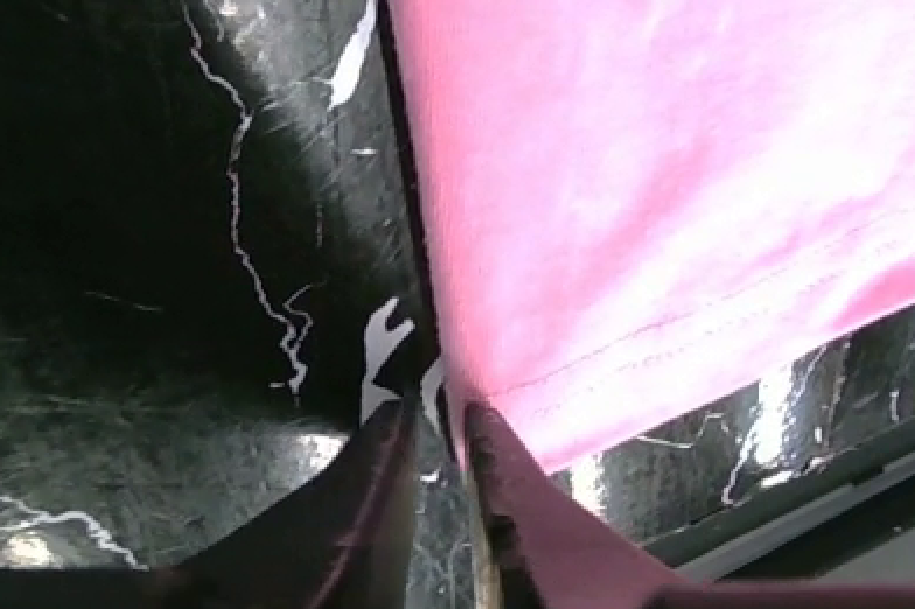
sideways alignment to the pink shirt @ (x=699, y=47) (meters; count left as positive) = -0.04
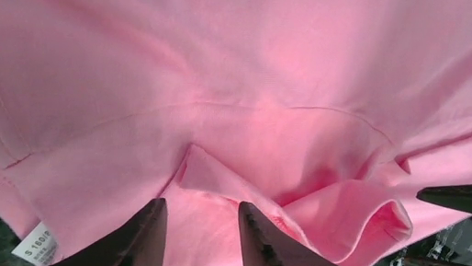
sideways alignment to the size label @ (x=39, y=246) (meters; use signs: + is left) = 0.07
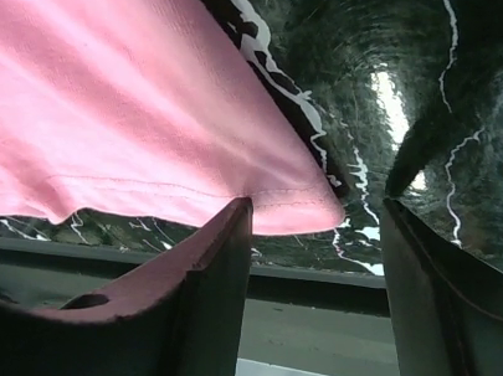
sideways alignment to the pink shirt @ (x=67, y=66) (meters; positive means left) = 0.07
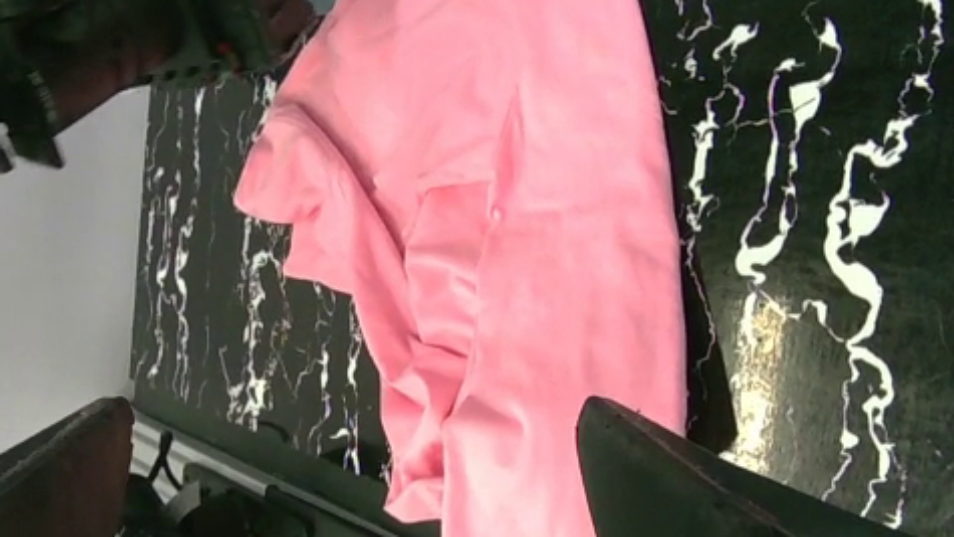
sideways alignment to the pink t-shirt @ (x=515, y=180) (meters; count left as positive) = -0.10
